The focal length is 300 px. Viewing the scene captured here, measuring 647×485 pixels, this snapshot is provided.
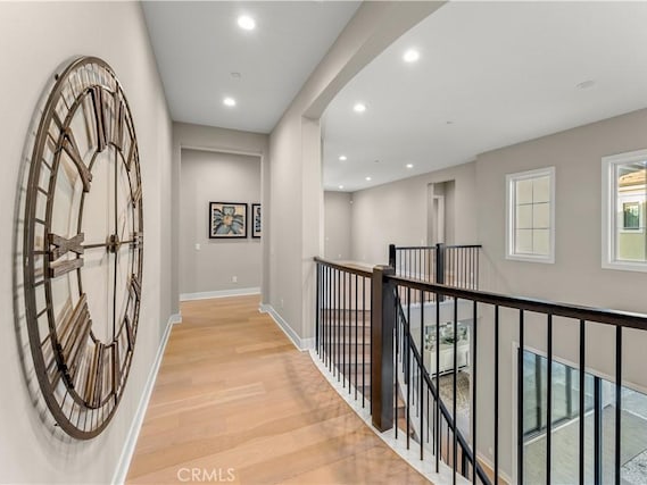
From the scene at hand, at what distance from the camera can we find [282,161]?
4.16 meters

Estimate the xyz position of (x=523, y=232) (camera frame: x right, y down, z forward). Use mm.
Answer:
(3637, -190, 5251)

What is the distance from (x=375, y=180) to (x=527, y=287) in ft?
17.4

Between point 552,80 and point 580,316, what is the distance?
3.16 m

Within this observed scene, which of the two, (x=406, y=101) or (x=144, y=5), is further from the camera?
(x=406, y=101)

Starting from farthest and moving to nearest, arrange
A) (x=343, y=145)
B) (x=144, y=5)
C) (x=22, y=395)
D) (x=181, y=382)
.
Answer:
1. (x=343, y=145)
2. (x=181, y=382)
3. (x=144, y=5)
4. (x=22, y=395)

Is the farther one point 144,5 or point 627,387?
point 627,387

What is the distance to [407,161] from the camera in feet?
22.2

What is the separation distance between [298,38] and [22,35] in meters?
2.22

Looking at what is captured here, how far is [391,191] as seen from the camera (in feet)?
31.0

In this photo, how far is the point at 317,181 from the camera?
348cm

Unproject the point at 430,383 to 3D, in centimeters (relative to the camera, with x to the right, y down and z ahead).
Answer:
(89, 117, 244)

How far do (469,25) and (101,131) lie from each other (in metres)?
2.57

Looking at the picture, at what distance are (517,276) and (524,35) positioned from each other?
4.10 m

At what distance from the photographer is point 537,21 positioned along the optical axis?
2.18 metres

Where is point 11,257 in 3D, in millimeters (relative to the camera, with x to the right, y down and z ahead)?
(-779, 36, 795)

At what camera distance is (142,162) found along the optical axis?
227 cm

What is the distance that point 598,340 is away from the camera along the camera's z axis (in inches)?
158

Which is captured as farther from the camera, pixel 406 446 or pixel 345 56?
pixel 345 56

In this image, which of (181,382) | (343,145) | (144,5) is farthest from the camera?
(343,145)

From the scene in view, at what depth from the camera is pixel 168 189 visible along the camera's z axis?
4.02m

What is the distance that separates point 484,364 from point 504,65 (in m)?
5.14

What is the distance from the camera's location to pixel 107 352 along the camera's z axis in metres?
1.40
